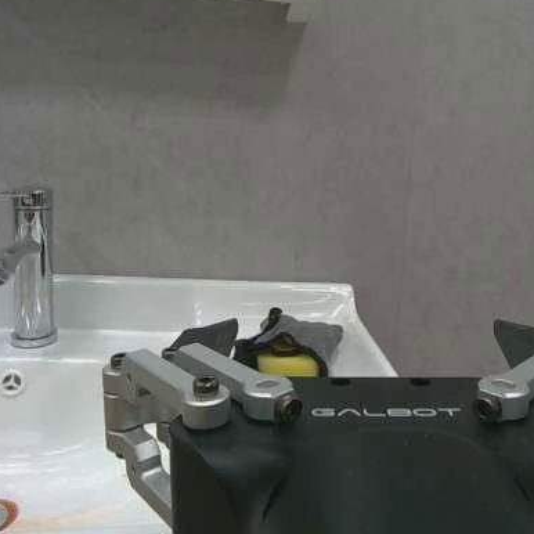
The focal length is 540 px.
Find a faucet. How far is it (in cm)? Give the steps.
Position in the image: (25, 260)
Opposite edges: (13, 191), (17, 346)
Span in pixels = sqrt((17 - 13)^2 + (346 - 191)^2) = 155 px
Real span: about 18.6 cm
Depth = focal length * real span / span in pixels = 540 * 18.6 / 155 = 64.8 cm
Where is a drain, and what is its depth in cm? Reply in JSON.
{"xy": [10, 385], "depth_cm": 59.0}
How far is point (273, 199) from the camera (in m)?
0.752
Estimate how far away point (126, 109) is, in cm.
70.4
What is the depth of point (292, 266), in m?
0.767
